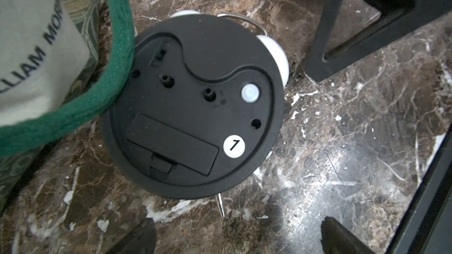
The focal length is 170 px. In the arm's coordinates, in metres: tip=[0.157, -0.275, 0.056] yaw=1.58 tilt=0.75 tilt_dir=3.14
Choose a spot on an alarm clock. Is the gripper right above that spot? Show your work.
Alarm clock: at (192, 107)
Going straight down, the gripper lands at: (238, 213)
Error right in the picture ≈ -0.028 m
Error up in the picture ≈ 0.066 m
Picture right, in the arm's axes = (cos(yaw), sin(yaw)) = (cos(1.58), sin(1.58)) = (-0.009, 1.000)
Picture up, in the arm's axes = (-sin(yaw), cos(yaw)) = (-1.000, -0.009)
Move = error right × picture right + error up × picture up = -0.028 × (-0.009, 1.000) + 0.066 × (-1.000, -0.009) = (-0.066, -0.029) m
New position = tip + move = (0.157, -0.275) + (-0.066, -0.029) = (0.091, -0.304) m
Length of the move = √((-0.066)² + (-0.029)²) = 0.072 m
Lined up (within 0.02 m)? 0.072 ≥ 0.02, so no
